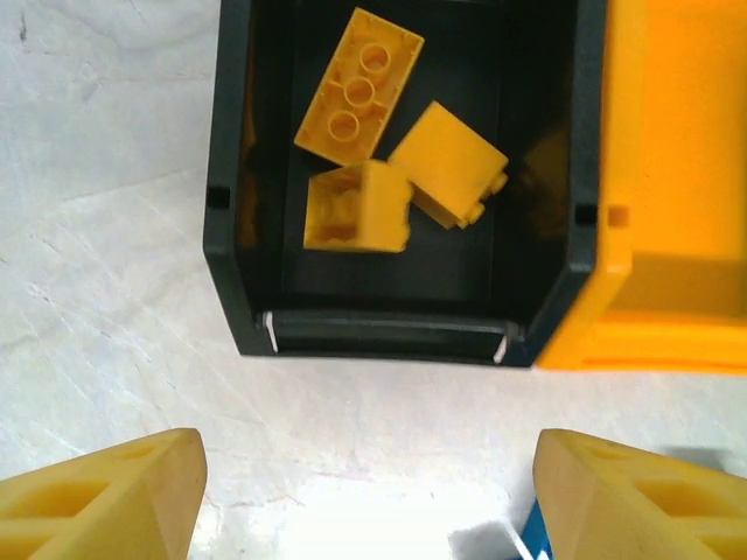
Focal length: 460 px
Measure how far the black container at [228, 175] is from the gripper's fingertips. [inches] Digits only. 3.6
